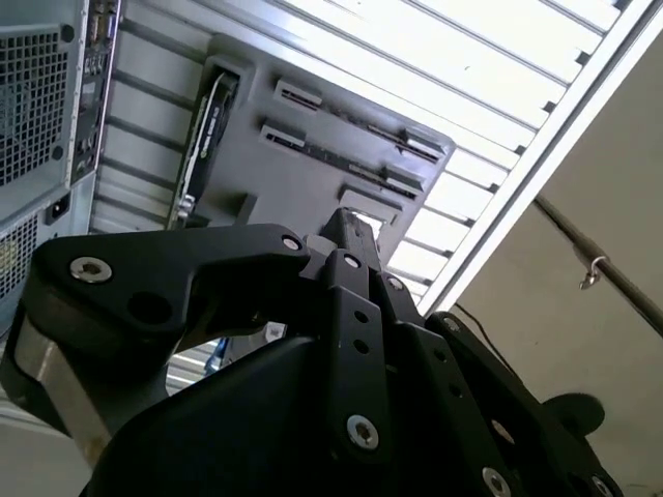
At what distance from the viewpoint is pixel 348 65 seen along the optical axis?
1.055 ft

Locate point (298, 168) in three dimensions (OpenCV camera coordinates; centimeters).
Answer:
(-2.8, -7.0, 35.9)

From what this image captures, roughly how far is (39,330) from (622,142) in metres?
1.451

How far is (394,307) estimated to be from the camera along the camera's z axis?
0.363 ft

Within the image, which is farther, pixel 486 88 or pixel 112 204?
pixel 112 204

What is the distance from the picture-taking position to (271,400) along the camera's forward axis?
0.229 ft

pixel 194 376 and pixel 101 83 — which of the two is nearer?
pixel 101 83

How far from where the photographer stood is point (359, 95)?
0.329 m

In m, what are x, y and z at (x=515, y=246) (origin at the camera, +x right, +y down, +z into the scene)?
(0.614, -0.002, 1.355)

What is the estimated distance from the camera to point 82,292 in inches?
2.57

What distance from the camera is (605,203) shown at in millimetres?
1270

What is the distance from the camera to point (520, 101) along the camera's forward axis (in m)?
0.337

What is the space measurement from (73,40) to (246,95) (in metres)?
0.118

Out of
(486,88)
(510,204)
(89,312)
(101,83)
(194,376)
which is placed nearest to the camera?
(89,312)

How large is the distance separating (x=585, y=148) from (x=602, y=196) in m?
0.182

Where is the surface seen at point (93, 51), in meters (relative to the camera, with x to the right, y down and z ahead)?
(-0.163, -0.135, 0.279)

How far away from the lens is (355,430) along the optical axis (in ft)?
0.212

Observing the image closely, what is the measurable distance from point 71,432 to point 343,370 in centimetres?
4.6

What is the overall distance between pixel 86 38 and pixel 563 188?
1311 millimetres

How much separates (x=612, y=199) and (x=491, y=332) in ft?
2.034

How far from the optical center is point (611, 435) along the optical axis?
191.5 cm

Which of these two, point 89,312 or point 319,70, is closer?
point 89,312

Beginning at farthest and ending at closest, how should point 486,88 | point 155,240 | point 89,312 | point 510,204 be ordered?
point 510,204 > point 486,88 > point 155,240 > point 89,312
